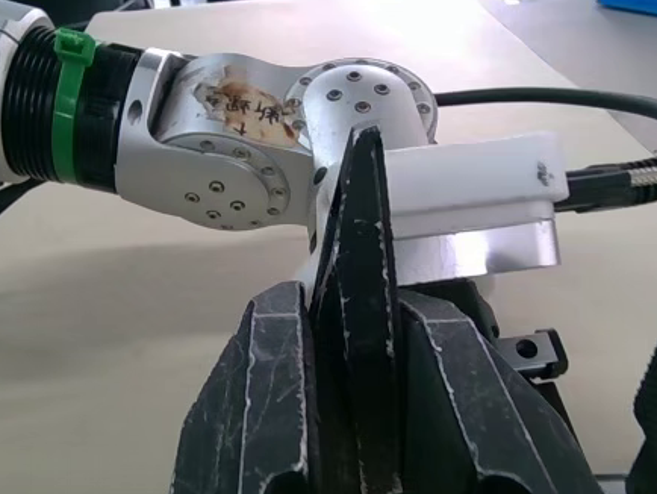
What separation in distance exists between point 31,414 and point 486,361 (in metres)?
0.20

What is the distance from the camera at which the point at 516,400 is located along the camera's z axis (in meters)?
0.07

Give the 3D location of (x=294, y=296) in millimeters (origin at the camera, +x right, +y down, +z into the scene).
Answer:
(-5, 7, 82)

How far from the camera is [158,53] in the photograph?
21.3cm

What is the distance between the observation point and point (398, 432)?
0.08 m

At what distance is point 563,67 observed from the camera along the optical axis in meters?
0.45

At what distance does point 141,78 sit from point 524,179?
0.478 feet

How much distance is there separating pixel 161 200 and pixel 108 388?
2.98 inches

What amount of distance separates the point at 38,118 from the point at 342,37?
1.250 ft

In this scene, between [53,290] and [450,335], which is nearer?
[450,335]

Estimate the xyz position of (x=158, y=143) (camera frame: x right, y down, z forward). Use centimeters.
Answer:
(-5.9, -3.6, 20.5)

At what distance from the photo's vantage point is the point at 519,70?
1.483 feet

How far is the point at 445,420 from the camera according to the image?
0.212 ft

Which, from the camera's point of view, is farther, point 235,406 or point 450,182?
point 450,182

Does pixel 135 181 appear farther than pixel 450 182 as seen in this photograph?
Yes

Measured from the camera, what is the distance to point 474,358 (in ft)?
0.23

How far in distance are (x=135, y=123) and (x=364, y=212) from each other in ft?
0.48

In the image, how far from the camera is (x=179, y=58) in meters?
0.22

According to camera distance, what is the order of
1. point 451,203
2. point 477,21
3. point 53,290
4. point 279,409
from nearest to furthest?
point 279,409
point 451,203
point 53,290
point 477,21

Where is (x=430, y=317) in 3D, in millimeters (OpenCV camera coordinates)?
(13, 9, 79)

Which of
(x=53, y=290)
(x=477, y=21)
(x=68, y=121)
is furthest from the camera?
(x=477, y=21)

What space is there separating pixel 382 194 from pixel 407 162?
0.03 meters

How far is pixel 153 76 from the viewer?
0.21 meters
